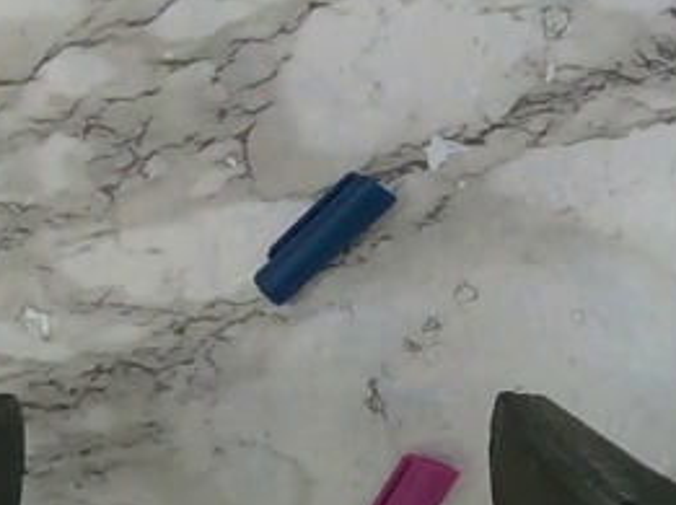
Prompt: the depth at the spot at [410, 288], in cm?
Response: about 26.6 cm

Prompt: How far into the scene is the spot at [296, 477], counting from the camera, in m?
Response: about 0.271 m

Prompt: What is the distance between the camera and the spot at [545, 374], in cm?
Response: about 25.8 cm

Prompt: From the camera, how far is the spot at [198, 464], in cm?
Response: about 27.6 cm

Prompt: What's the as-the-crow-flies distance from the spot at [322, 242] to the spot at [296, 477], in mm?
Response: about 64 mm

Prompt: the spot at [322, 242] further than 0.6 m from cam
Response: no

